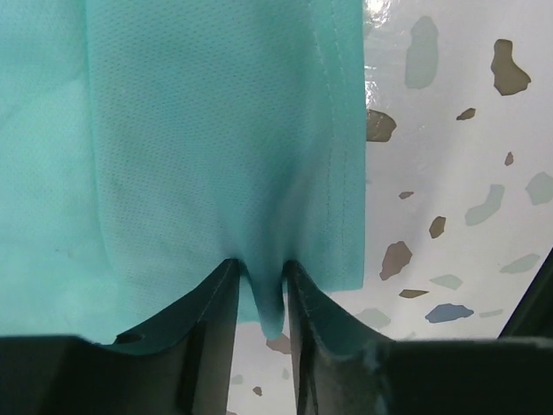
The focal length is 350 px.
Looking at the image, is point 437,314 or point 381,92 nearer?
point 381,92

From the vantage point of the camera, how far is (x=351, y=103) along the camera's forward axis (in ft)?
0.384

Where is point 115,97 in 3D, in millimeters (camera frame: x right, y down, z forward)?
(-56, -38, 120)

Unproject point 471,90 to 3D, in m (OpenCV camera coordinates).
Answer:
(0.064, -0.039, 0.112)

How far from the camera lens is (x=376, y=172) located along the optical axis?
0.128 m

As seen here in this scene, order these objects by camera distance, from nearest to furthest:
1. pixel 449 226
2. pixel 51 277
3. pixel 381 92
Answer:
1. pixel 381 92
2. pixel 449 226
3. pixel 51 277

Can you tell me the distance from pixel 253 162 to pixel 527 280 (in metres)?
0.133

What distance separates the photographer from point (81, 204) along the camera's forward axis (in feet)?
0.460

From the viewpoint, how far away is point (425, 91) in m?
0.113

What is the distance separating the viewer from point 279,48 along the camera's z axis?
11.1 centimetres

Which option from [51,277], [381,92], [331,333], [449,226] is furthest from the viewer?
[51,277]

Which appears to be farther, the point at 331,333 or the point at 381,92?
the point at 381,92

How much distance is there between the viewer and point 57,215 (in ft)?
0.467

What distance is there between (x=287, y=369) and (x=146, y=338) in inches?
5.33

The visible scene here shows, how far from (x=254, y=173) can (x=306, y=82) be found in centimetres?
3.7

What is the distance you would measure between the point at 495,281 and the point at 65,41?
19.3cm

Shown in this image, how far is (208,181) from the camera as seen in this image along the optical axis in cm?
13.4

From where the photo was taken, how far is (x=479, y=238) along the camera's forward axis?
0.141 metres

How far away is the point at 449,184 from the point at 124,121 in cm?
12.2

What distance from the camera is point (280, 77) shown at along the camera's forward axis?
115 mm

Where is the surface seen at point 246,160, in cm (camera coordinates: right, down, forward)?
(-1.1, -1.7, 12.8)

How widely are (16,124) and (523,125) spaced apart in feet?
0.595

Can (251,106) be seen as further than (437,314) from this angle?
No
